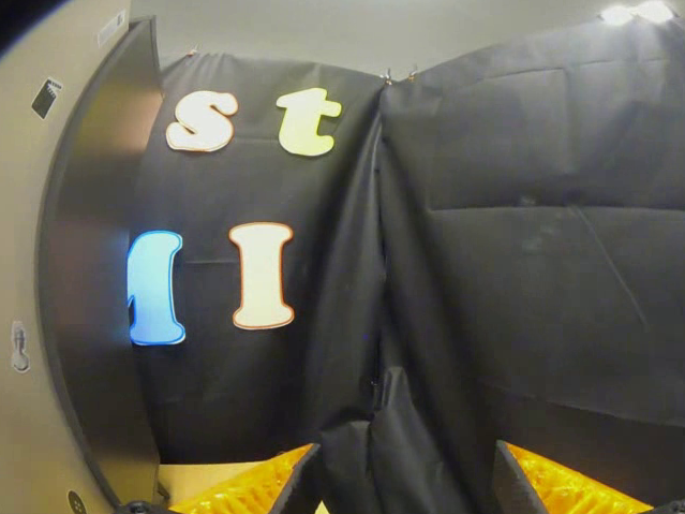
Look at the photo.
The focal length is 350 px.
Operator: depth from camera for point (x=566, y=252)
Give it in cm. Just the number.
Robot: 46.6
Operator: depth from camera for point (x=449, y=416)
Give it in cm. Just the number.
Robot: 63.9
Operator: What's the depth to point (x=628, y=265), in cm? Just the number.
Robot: 37.1
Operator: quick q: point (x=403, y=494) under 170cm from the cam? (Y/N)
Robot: Y
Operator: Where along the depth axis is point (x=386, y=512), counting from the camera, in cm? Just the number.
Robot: 72.4
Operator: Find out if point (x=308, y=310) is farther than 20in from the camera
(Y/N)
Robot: Y
